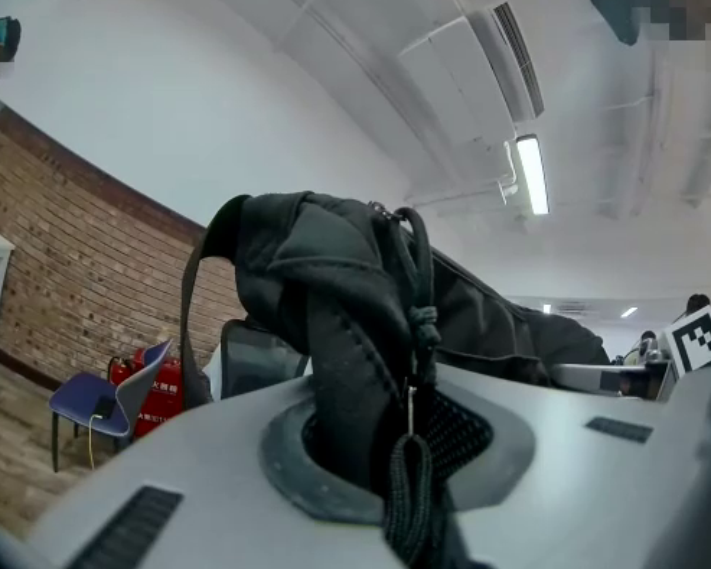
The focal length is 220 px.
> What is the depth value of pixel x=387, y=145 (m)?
2.02
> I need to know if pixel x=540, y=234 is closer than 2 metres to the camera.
No.
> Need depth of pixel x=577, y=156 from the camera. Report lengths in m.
1.23
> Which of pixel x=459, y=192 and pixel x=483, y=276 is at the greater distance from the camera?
pixel x=483, y=276
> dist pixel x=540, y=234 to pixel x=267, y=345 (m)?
3.78
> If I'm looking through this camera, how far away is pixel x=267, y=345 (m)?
1.11
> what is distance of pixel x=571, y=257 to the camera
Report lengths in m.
2.30
